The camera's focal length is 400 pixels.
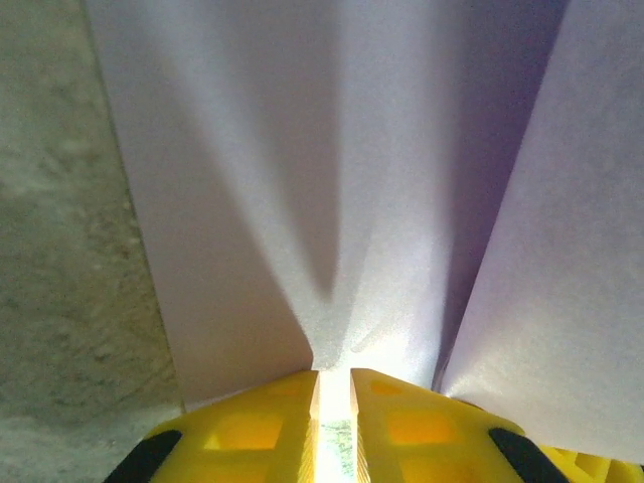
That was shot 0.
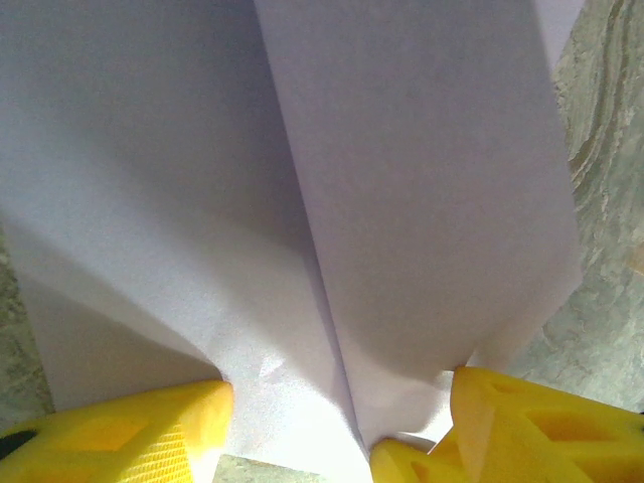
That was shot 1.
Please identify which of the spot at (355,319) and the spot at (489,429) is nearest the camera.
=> spot at (489,429)
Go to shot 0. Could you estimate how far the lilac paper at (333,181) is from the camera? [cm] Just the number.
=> 6.0
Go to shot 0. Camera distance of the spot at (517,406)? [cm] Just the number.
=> 10.3
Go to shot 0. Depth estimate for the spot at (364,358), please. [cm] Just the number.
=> 10.6
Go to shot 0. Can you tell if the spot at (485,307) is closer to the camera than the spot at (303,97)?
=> No
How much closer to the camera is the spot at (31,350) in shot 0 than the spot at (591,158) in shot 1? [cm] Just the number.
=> 7.6
